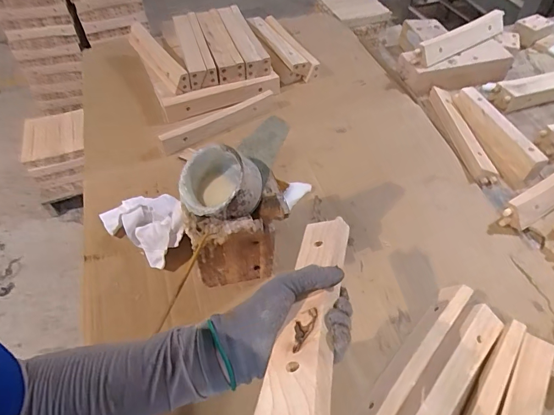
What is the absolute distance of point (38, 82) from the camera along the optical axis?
1637mm

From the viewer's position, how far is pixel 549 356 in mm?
463

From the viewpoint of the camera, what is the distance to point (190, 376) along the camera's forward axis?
1.029 feet

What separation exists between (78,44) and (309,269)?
1525 mm

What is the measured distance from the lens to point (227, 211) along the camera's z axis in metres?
0.43

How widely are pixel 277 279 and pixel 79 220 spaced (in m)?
1.47

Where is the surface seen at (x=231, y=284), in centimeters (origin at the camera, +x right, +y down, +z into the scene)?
(-6.5, 10.8, 55.0)

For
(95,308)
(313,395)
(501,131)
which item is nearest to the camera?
(313,395)

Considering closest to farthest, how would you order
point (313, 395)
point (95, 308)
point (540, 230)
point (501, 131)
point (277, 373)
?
1. point (313, 395)
2. point (277, 373)
3. point (95, 308)
4. point (540, 230)
5. point (501, 131)

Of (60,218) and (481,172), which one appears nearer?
(481,172)

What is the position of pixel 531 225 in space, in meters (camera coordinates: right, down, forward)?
(0.399, 0.028, 0.618)

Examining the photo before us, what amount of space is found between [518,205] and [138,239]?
58.0 centimetres

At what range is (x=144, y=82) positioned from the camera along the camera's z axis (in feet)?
2.86

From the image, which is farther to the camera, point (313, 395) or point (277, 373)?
point (277, 373)

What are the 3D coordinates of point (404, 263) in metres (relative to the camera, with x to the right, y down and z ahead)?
(0.189, 0.083, 0.582)

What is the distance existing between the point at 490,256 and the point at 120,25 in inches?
57.80

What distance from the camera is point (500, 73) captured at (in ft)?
2.79

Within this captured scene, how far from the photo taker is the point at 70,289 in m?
1.38

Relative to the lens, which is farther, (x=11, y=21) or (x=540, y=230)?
(x=11, y=21)

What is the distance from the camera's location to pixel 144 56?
79.8cm

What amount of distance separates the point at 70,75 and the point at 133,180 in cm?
120.9

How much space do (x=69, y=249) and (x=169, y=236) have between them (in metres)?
1.14

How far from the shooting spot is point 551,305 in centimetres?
54.1
